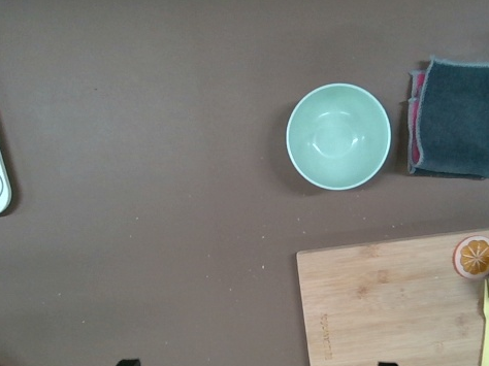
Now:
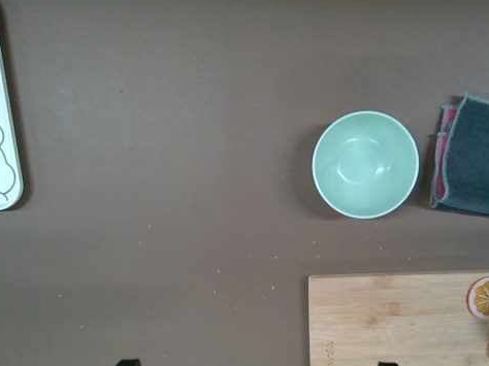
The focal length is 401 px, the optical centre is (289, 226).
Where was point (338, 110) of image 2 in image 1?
[309, 86]
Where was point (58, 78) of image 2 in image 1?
[33, 82]
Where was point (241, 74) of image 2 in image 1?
[211, 60]
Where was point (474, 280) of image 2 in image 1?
[458, 241]
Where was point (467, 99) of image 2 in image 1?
[434, 63]
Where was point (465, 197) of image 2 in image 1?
[441, 160]
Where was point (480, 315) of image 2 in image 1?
[467, 275]
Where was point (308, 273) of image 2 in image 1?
[296, 250]
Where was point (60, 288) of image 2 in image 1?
[58, 286]
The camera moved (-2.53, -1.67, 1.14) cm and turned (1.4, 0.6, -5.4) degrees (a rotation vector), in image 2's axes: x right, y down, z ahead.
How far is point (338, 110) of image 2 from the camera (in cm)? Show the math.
In image 1: (309, 86)
Lens distortion: small
Without the rotation = (309, 86) rotated by (-1.4, -0.6, 5.4) degrees = (317, 99)
Disparity in x = 317 - 338 = -21 px
Pixels from centre = 317 - 289 = 28 px
Depth = (focal length * move right - pixels from centre * move ahead) / disparity = (401 * (-2.53) - 28 * 1.14) / (-21) = (-1014.53 - 31.92) / (-21) = -1046.45 / (-21) = 49.8 cm
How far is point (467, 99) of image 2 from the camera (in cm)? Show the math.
In image 1: (434, 63)
Lens distortion: small
Without the rotation = (434, 63) rotated by (-1.4, -0.6, 5.4) degrees = (442, 89)
Disparity in x = 442 - 467 = -25 px
Pixels from centre = 442 - 289 = 153 px
Depth = (focal length * move right - pixels from centre * move ahead) / disparity = (401 * (-2.53) - 153 * 1.14) / (-25) = (-1014.53 - 174.42) / (-25) = -1188.95 / (-25) = 47.6 cm
